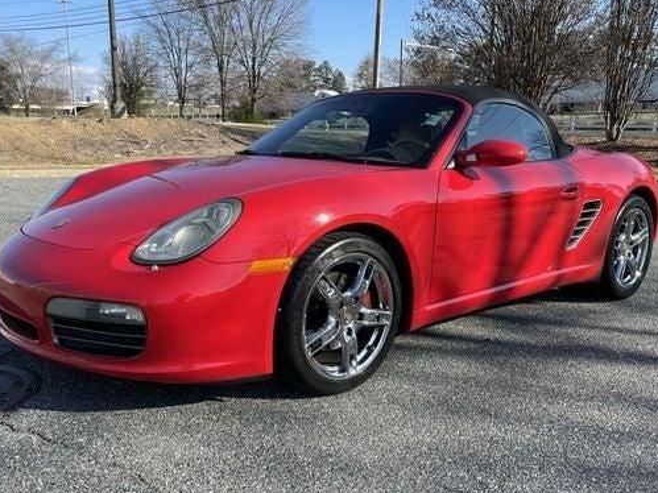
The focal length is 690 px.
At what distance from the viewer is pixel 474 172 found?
3.52 meters

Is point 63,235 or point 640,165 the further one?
point 640,165

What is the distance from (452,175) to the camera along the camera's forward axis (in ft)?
11.1

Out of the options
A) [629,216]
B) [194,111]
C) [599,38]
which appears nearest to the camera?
[629,216]

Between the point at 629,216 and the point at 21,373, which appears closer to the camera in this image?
the point at 21,373

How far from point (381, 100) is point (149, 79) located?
5191 centimetres

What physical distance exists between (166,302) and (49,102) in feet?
229

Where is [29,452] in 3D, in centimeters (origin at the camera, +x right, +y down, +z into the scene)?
(-108, 74, 242)

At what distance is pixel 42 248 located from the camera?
2845 mm

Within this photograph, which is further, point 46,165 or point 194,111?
point 194,111

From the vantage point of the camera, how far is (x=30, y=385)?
2958 mm

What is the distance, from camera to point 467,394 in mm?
3065

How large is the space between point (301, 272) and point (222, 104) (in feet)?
193

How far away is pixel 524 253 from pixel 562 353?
0.57 m

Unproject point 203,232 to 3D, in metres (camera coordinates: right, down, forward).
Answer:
(-0.49, -0.05, 2.65)

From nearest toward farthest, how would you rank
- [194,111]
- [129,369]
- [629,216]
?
[129,369] < [629,216] < [194,111]

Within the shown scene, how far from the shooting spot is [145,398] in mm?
2896

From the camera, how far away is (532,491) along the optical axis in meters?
2.30

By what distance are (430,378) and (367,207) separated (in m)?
0.89

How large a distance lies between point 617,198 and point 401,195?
2.00 metres

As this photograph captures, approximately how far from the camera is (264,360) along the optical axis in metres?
2.70

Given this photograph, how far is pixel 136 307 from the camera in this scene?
8.16 feet

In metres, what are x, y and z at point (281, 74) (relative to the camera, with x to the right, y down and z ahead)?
(-4.22, -15.24, 61.20)
